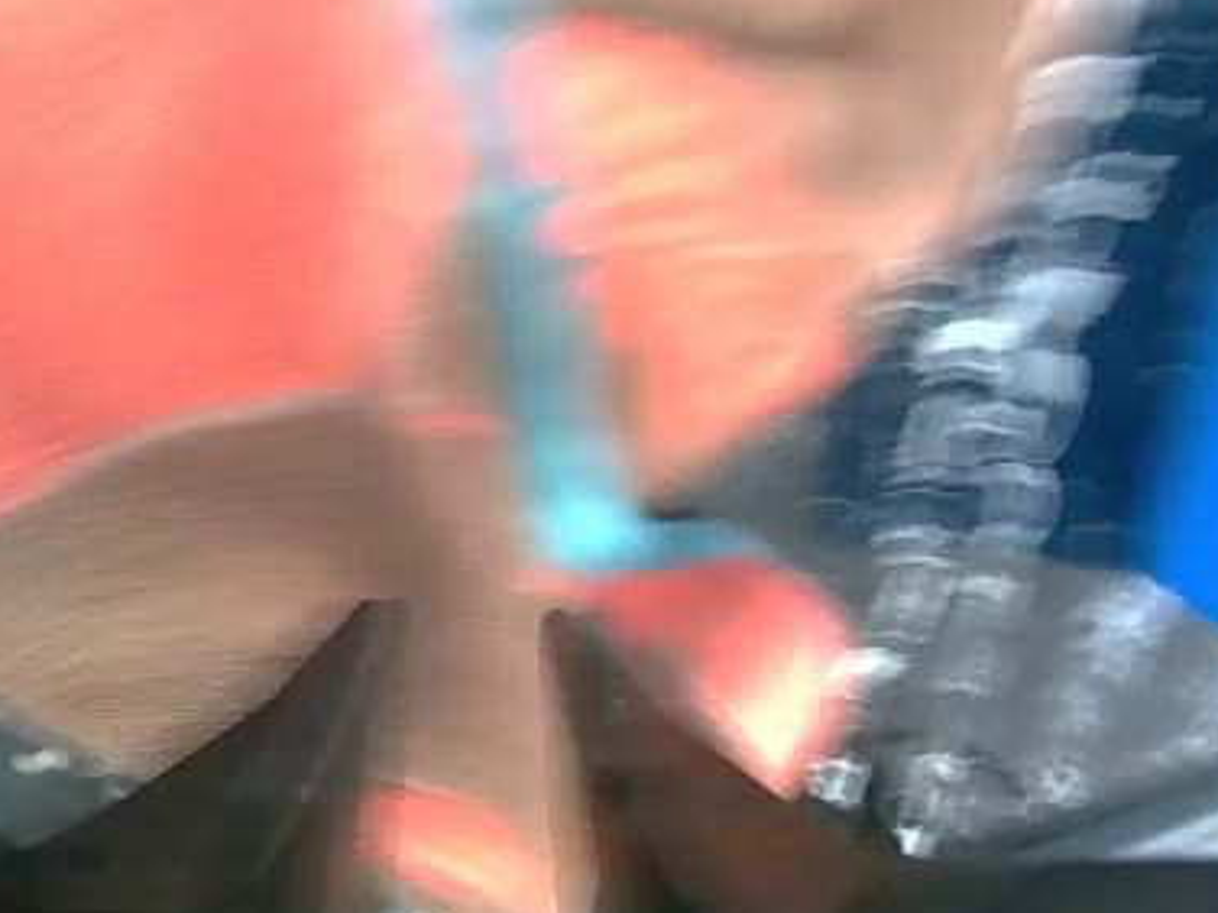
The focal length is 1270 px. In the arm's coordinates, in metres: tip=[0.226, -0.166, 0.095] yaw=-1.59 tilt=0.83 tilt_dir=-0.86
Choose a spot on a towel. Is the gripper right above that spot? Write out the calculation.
Towel: at (118, 312)
Where the gripper would land: (239, 505)
Gap right in the image ≈ -0.015 m
Gap up in the image ≈ 0.030 m
Image right, in the arm's axes = (cos(yaw), sin(yaw)) = (cos(-1.59), sin(-1.59)) = (-0.019, -1.000)
Image up, in the arm's axes = (-sin(yaw), cos(yaw)) = (1.000, -0.019)
Move = gap right × image right + gap up × image up = -0.015 × (-0.019, -1.000) + 0.030 × (1.000, -0.019) = (0.030, 0.014) m
Target = tip + move = (0.226, -0.166) + (0.030, 0.014) = (0.256, -0.152) m
Length of the move = √(0.030² + 0.014²) = 0.033 m
Lined up (within 0.02 m)? 0.033 ≥ 0.02, so no
